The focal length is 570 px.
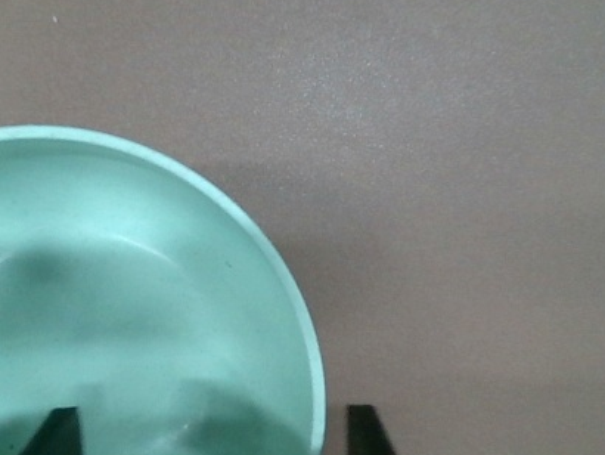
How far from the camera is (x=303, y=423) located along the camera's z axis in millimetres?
151

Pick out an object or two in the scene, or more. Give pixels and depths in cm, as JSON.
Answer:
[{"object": "green bowl", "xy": [28, 322], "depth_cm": 16.8}]

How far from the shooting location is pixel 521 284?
0.187 metres

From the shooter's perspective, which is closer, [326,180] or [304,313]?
[304,313]

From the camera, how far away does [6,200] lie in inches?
5.96

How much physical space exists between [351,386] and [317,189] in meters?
0.064

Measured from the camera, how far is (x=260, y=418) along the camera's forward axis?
167mm

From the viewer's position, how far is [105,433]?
0.172 m

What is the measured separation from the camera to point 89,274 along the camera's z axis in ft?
0.555

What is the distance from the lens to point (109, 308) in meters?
0.171

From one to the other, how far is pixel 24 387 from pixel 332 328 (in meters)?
0.097

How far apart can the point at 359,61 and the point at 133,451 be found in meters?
0.139

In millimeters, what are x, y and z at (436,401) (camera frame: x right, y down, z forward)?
(42, 55, 187)

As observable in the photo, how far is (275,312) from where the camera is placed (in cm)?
15.7

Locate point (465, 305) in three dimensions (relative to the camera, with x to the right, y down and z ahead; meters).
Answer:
(0.051, 0.024, 0.185)

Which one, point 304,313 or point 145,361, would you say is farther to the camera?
point 145,361
